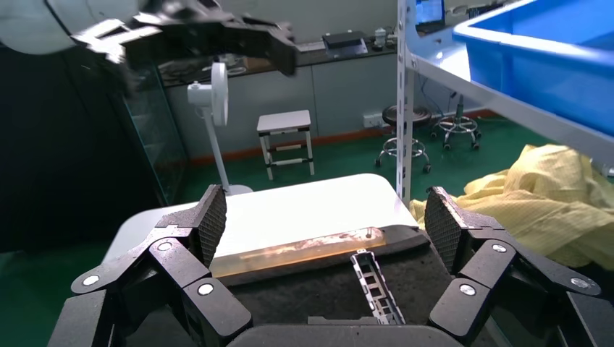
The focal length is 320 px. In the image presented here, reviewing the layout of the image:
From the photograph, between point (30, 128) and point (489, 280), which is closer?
point (489, 280)

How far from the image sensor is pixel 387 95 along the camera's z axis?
8.454 feet

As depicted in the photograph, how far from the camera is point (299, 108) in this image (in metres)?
2.52

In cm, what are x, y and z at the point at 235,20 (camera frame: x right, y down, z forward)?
(-6.1, -13.0, 26.1)

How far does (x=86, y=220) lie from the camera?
180.2 centimetres

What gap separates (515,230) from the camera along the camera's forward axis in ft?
1.65

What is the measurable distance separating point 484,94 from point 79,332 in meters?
0.39

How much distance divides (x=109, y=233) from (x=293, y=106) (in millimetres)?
1533

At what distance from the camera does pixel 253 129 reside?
100.53 inches

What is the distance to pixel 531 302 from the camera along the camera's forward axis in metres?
0.09

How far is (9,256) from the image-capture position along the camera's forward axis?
74.75 inches

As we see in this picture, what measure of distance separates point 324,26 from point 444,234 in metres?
2.89

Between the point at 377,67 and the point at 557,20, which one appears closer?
the point at 557,20

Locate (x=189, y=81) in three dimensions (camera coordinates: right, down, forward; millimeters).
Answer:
(-852, -684, 2239)

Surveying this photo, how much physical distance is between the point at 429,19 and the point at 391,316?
281.5cm

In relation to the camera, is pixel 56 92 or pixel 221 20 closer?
pixel 221 20

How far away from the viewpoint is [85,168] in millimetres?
1628

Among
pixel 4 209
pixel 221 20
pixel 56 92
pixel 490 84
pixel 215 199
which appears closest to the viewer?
pixel 215 199

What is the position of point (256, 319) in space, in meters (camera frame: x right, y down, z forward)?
(-0.068, 0.186, 0.409)

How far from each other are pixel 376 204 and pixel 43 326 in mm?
1730

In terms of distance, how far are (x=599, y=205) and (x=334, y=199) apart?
449mm

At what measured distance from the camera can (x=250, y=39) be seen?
0.25m

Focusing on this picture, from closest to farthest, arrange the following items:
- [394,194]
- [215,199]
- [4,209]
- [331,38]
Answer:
[215,199] < [394,194] < [4,209] < [331,38]
